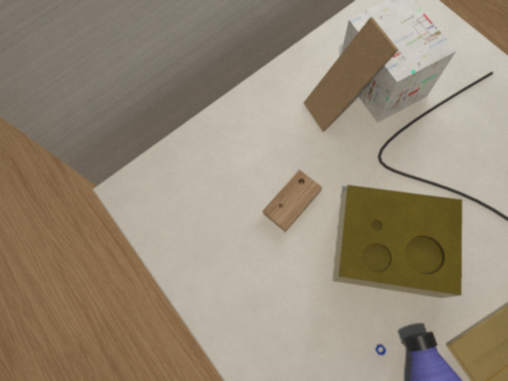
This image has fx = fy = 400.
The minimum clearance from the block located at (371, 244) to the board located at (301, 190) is 2.6 centimeters.
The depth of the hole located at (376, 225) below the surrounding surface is 0.4 centimeters.
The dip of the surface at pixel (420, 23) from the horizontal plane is 0°.
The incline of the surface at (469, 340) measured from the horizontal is 1°.
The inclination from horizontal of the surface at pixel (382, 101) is 90°.
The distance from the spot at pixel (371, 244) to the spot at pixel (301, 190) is 10.6 centimeters.
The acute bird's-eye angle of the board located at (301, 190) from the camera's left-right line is 49°.
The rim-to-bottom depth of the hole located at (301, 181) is 1.4 centimeters.
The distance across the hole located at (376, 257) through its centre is 3.0 centimeters.
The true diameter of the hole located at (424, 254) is 4.0 centimeters.
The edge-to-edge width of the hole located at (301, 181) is 0.8 centimeters.
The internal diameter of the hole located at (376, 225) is 1.2 centimeters.
